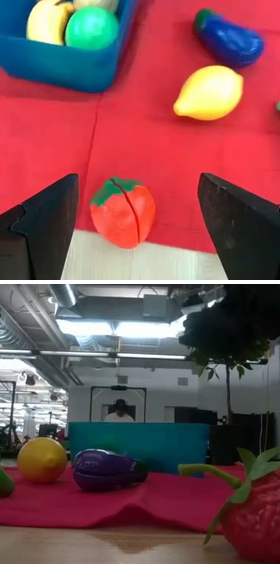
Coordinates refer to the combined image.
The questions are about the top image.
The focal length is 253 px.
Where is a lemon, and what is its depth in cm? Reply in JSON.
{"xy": [209, 92], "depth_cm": 19.1}
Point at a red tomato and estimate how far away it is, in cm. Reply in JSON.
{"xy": [123, 211], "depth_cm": 14.9}
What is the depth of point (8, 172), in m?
0.197
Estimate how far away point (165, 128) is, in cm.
21.6
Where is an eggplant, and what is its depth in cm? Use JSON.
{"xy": [230, 40], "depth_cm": 22.3}
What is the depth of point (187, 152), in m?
0.205
